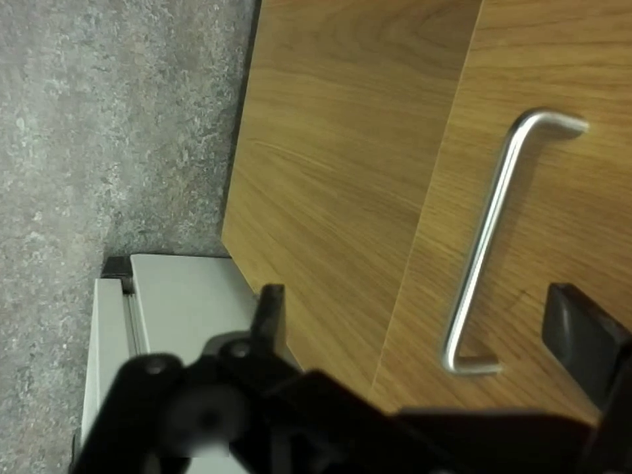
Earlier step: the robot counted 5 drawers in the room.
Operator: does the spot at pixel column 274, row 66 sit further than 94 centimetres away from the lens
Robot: Nope.
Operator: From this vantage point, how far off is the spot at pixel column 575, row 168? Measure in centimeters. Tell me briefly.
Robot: Maybe 18.3 centimetres.
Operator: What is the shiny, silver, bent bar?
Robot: A cabinet or drawer handle
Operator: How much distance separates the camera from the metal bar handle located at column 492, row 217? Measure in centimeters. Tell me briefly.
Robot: Close to 18.1 centimetres.
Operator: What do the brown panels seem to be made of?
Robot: They seem to be made of wood or a wood-look laminate.
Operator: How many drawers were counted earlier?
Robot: 5 drawers
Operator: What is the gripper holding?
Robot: Nothing
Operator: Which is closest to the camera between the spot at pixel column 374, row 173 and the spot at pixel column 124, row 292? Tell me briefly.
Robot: Looks like the spot at pixel column 374, row 173.
